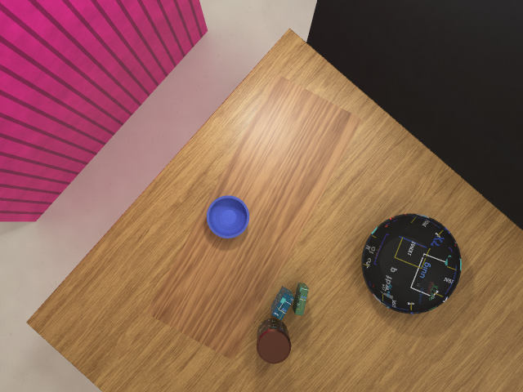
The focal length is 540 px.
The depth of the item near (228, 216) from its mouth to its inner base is 1.5 inches.
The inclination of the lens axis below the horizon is 87 degrees.
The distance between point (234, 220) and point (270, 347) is 11.0 inches.
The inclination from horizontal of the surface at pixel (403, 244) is 0 degrees.
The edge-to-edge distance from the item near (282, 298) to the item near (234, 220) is 5.6 inches.
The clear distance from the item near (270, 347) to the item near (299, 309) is 1.4 inches.
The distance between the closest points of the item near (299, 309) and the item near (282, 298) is 0.4 inches.
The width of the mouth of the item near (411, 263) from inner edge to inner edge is 7.8 inches.
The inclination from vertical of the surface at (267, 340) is 90 degrees.
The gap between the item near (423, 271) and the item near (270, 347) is 7.3 inches.
